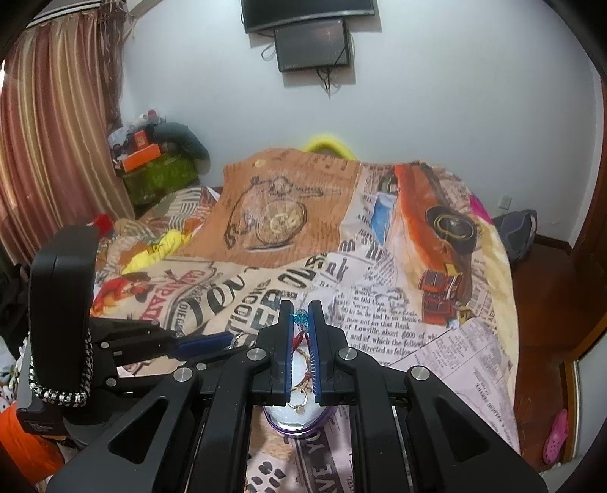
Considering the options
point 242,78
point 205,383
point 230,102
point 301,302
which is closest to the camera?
point 205,383

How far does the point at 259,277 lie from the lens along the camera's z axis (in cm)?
35.5

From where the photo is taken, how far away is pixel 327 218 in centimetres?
48.9

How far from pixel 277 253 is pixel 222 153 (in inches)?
52.97

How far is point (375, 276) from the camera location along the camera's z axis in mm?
363

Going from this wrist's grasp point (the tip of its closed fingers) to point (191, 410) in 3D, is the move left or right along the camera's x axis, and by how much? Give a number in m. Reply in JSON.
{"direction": "left", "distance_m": 0.034}

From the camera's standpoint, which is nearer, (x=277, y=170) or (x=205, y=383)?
(x=205, y=383)

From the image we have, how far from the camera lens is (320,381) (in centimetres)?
6.9

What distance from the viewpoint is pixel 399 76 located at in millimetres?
871

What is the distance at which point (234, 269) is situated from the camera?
0.472m

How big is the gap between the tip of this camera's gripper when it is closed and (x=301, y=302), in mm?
149

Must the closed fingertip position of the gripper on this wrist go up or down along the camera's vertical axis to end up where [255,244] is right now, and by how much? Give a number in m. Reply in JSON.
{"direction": "up", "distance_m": 0.051}

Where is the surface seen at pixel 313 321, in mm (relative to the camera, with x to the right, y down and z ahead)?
(8, 31, 101)

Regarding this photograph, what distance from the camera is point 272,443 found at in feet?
0.512

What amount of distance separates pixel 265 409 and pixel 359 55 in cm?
139.0

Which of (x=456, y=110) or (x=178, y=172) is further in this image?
(x=178, y=172)

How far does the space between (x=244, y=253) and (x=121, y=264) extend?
521 mm

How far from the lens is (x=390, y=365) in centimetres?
20.4

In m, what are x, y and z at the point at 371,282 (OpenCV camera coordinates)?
(0.121, 0.050, 0.357)

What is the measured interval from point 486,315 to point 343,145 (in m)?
1.180

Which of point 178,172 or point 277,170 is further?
point 178,172

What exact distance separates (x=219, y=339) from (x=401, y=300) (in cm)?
21.6

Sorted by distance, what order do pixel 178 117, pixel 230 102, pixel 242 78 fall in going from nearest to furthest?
pixel 242 78 < pixel 230 102 < pixel 178 117

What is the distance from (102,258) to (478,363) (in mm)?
1118

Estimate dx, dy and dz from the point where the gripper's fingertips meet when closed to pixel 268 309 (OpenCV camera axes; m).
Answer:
(-0.034, 0.034, 0.146)

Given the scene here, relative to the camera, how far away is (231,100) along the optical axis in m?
1.247

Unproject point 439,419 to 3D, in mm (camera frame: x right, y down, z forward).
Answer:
(41, 48, 44)
